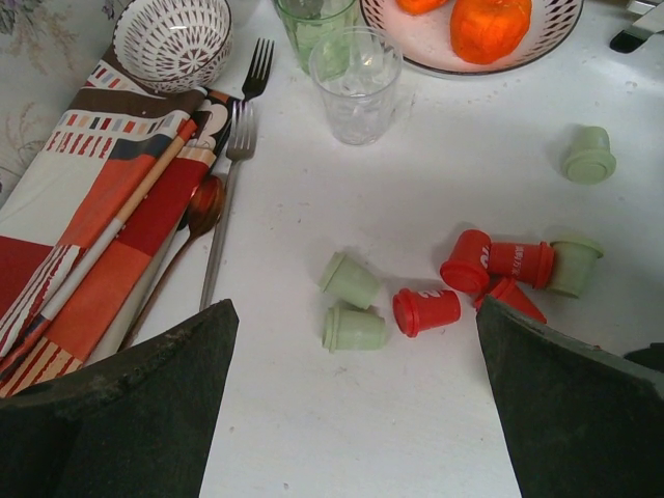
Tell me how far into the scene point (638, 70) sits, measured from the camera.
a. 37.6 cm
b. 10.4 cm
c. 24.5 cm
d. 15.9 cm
a

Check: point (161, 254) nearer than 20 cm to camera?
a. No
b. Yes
a

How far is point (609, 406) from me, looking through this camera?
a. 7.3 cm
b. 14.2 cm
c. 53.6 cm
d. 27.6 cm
a

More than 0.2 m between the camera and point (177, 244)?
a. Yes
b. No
a

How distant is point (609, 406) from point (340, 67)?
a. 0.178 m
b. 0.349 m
b

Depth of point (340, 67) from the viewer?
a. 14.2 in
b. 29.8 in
a

